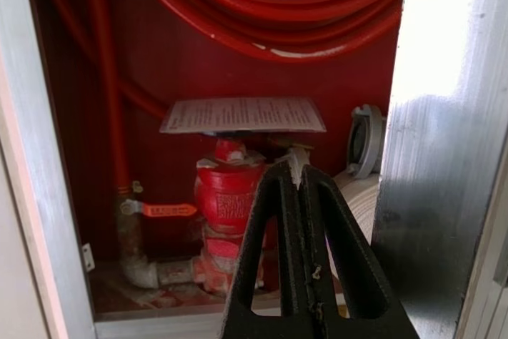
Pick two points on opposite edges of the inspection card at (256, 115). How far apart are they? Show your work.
Physical size ≈ 19.8 cm
Endpoints: (164, 118), (319, 113)
Size in the image = √((319 - 164)² + (118 - 113)²) = 155 px
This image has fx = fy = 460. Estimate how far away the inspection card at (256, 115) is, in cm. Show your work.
Distance = focal length · physical size / size in the image = 460 · 19.8 / 155 = 58.8 cm
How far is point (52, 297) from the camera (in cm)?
85.6
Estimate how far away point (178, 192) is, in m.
0.713
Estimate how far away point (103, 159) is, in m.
0.673
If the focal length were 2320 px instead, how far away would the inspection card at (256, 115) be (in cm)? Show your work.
Distance = focal length · physical size / size in the image = 2320 · 19.8 / 155 = 296.4 cm
